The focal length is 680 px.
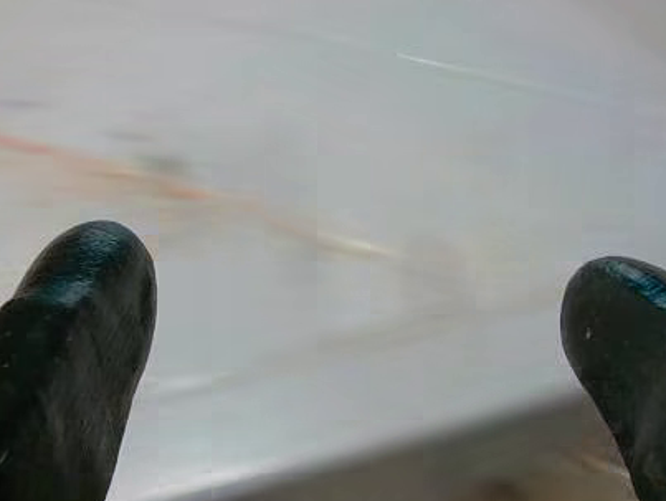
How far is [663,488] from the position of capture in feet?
0.257

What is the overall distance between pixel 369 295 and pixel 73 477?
0.460 feet

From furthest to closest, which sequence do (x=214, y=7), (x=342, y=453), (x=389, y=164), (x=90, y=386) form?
(x=214, y=7)
(x=389, y=164)
(x=342, y=453)
(x=90, y=386)

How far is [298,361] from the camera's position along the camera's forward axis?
19.1cm

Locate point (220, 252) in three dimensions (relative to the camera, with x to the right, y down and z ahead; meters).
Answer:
(-0.036, 0.001, 0.217)

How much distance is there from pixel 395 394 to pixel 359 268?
0.146 ft

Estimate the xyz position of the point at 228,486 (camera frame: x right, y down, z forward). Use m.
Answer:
(-0.026, 0.060, 0.172)

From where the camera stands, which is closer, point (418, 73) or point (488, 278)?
point (488, 278)

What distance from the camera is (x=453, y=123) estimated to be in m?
0.262

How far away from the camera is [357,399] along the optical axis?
18.4cm

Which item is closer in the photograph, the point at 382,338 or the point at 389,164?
the point at 382,338

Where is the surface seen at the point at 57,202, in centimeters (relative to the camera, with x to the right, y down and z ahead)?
(-9.7, -1.7, 23.4)

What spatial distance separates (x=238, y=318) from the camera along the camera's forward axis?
200 mm

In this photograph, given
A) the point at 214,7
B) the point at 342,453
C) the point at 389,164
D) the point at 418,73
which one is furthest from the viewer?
the point at 214,7

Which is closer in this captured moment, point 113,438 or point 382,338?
point 113,438

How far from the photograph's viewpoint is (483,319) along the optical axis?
20.0cm

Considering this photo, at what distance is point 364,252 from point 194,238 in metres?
0.056

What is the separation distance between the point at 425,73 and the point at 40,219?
16.5 centimetres

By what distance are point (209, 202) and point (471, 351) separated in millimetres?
102

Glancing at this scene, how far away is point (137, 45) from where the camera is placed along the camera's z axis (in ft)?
1.007

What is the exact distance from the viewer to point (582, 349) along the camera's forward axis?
10.0 cm

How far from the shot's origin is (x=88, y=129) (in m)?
0.261

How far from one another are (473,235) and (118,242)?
0.488 ft
